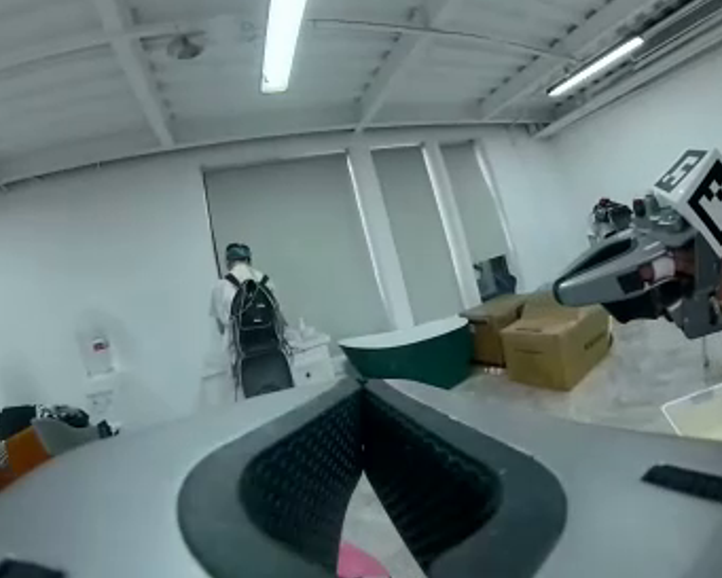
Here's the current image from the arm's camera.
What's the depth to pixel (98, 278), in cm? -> 245.8 cm or so.
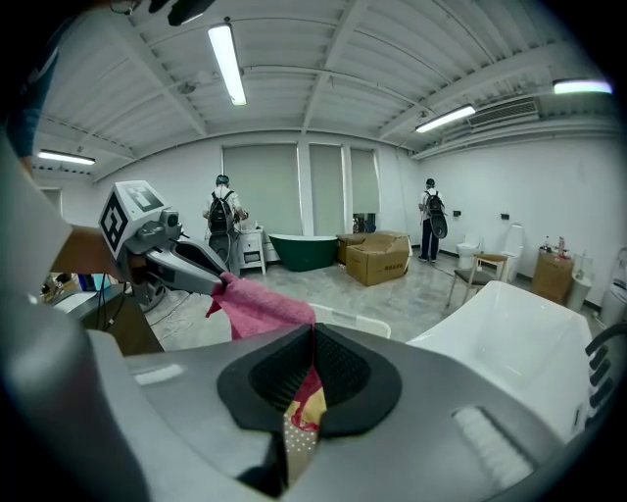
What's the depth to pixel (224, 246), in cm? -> 200.2 cm or so.
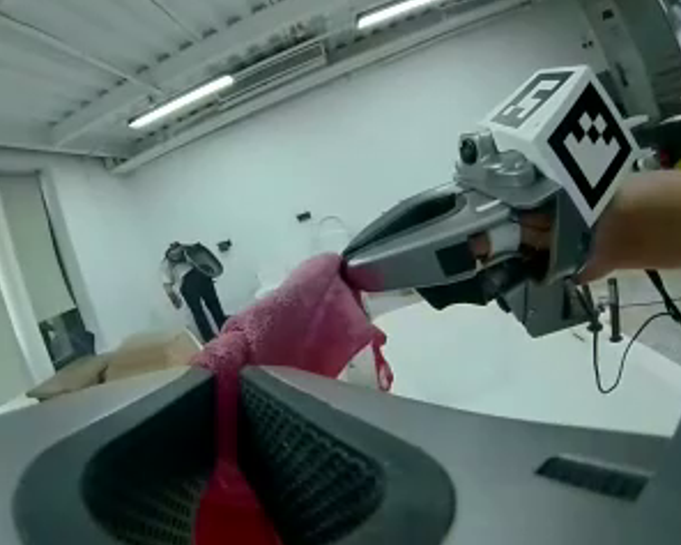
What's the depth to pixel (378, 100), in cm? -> 409.1 cm or so.
